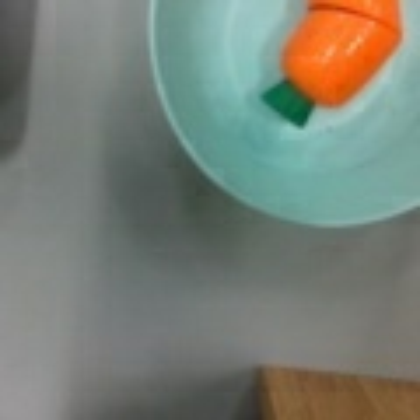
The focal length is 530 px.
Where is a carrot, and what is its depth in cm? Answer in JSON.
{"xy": [341, 47], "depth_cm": 18.6}
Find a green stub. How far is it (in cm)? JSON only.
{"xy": [285, 99], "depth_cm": 20.0}
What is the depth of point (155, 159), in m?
0.227
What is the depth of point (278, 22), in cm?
21.7
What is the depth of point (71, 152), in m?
0.224
